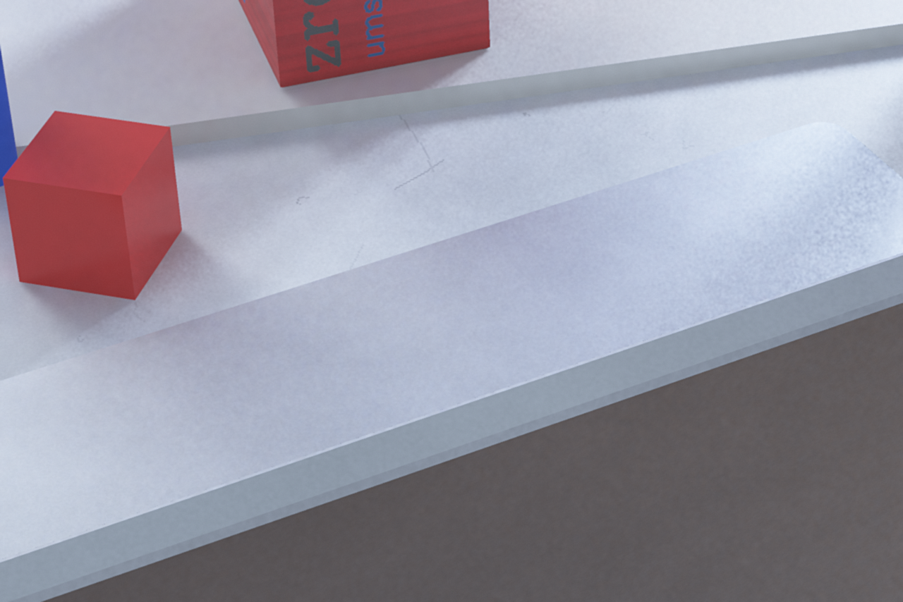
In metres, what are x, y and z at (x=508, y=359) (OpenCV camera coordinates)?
(0.015, 0.015, 0.743)

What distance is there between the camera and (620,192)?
803 millimetres

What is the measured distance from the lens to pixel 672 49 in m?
0.871

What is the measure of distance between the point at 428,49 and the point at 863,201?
0.150 metres

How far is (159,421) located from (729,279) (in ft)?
0.517

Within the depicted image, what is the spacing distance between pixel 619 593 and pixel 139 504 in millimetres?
271

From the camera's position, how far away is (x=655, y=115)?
2.809ft

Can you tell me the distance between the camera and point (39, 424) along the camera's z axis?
0.729 m

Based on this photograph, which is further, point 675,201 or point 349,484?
point 675,201

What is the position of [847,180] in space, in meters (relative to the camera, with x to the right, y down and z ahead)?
(0.111, -0.034, 0.803)

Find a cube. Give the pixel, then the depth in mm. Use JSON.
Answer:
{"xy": [93, 204], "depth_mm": 775}

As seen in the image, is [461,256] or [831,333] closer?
[831,333]

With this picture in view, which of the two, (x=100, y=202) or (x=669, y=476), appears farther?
(x=100, y=202)

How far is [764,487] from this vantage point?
445mm

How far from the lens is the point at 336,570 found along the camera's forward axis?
0.403m

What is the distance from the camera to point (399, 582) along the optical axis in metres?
0.415

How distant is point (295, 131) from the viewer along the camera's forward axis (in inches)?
33.73

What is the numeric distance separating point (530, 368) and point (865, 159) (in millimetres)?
133
